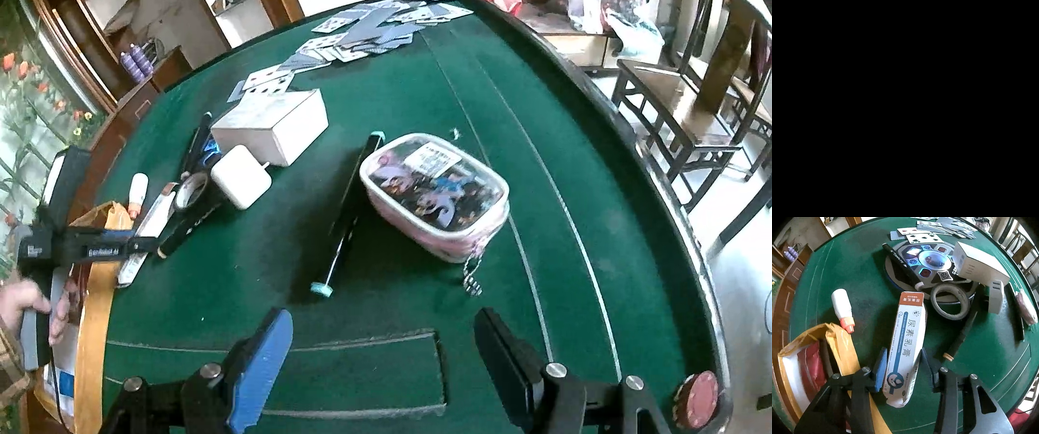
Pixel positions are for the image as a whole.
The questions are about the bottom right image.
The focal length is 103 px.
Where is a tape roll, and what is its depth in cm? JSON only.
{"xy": [950, 302], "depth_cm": 14.0}
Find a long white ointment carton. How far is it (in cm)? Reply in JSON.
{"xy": [905, 345], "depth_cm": 10.8}
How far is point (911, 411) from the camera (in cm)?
10.8
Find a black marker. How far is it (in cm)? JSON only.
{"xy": [902, 265], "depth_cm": 14.3}
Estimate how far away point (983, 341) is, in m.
0.122
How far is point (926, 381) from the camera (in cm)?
11.8
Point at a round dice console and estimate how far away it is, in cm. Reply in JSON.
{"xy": [929, 265], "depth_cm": 15.7}
